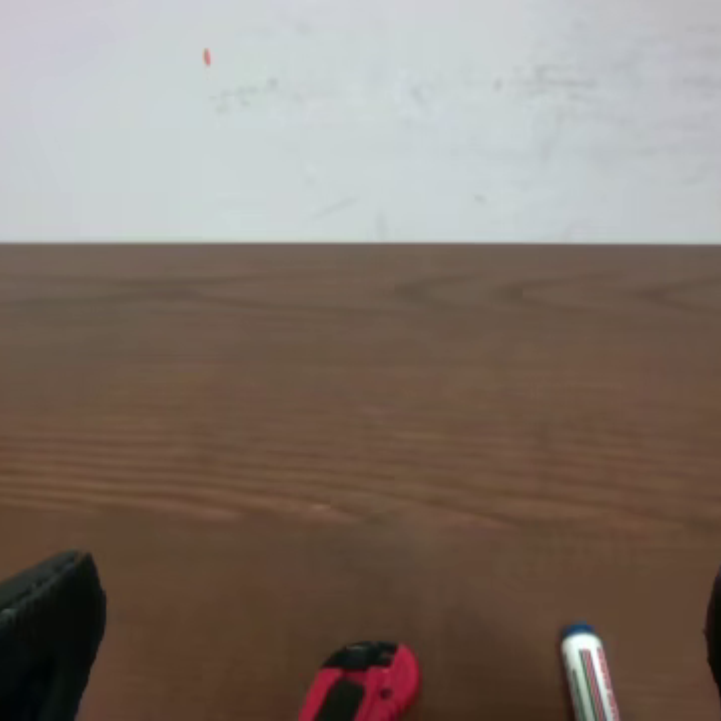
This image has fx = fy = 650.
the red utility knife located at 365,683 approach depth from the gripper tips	0.094 meters
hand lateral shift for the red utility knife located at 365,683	left by 0.012 meters
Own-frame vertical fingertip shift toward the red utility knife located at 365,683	down
